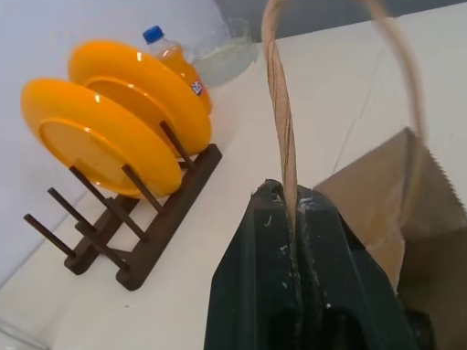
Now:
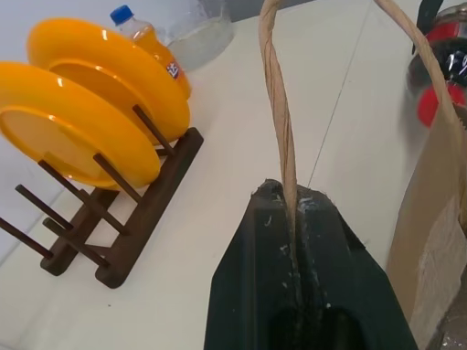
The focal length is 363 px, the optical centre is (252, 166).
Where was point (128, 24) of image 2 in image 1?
[158, 43]
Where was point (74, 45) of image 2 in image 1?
[110, 64]
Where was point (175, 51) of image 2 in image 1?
[199, 69]
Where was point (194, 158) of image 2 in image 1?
[212, 172]
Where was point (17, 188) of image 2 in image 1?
[49, 191]
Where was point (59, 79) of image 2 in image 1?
[97, 95]
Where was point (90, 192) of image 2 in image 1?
[113, 198]
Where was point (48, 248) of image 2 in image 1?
[72, 248]
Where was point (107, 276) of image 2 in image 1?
[126, 278]
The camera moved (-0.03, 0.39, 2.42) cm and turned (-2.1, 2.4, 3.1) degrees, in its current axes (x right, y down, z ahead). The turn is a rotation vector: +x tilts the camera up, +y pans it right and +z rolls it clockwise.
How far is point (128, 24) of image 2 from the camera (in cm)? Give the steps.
Same point in image 1: (158, 43)
Lens distortion: small
Corrected for the turn = (158, 43) rotated by (2.1, -2.4, -3.1) degrees = (133, 32)
Disparity in y = 32 - 24 = 8 px, too small to triangulate
Estimated depth: about 48.6 cm
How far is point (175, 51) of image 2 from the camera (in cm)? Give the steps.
Same point in image 1: (199, 69)
Lens distortion: small
Corrected for the turn = (199, 69) rotated by (2.1, -2.4, -3.1) degrees = (177, 57)
Disparity in y = 57 - 51 = 6 px, too small to triangulate
Estimated depth: about 62.0 cm
